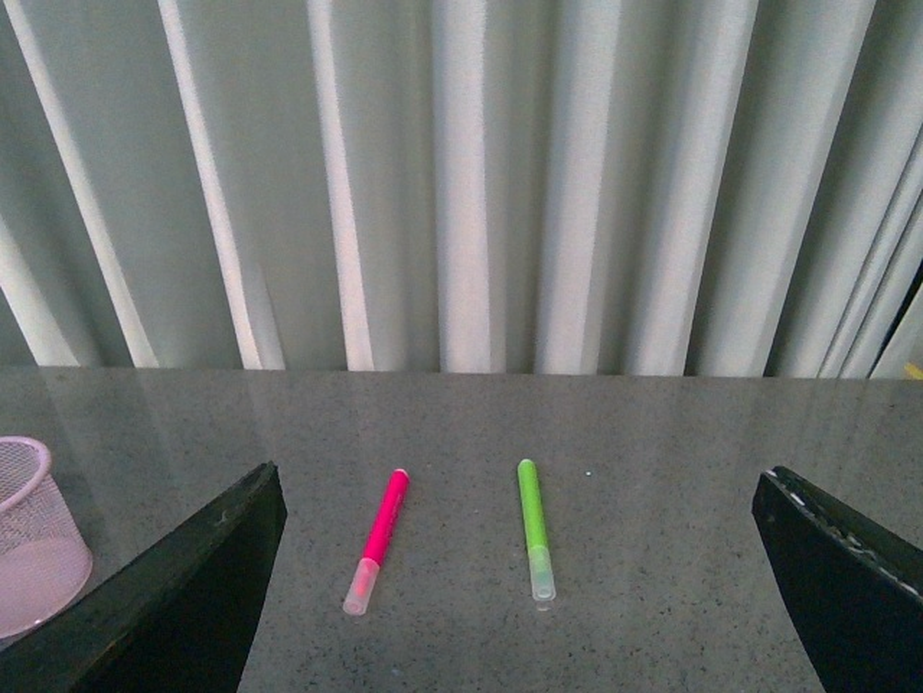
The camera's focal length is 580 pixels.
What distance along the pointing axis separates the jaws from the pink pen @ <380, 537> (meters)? 0.227 m forward.
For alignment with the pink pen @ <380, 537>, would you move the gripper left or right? The pink pen @ <380, 537>? left.
